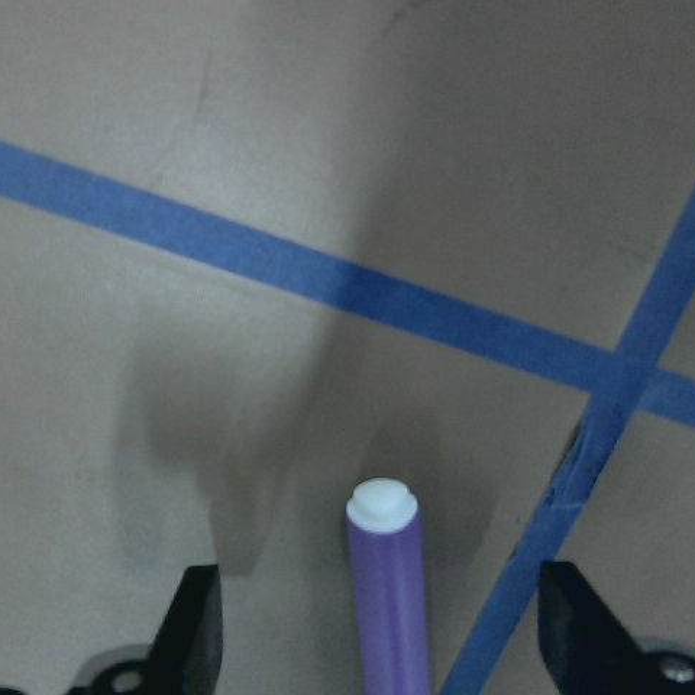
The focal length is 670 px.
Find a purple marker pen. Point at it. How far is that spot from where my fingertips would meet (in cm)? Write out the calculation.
Where the fingertips would meet: at (377, 590), depth ~ 16.0 cm
Purple marker pen: at (384, 520), depth ~ 14.1 cm
Forward = object depth - fingertip depth = 14.1 - 16.0 = -1.9 cm
Right of the fingertips ~ 0.0 cm
Down from the fingertips ~ -2.2 cm
Straight-line distance = sqrt(forward**2 + right**2 + down**2) = sqrt((-1.9)**2 + 0.0**2 + (-2.2)**2) = 2.9 cm
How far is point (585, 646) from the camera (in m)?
0.122
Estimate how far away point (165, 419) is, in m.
0.145
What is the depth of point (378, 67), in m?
0.123
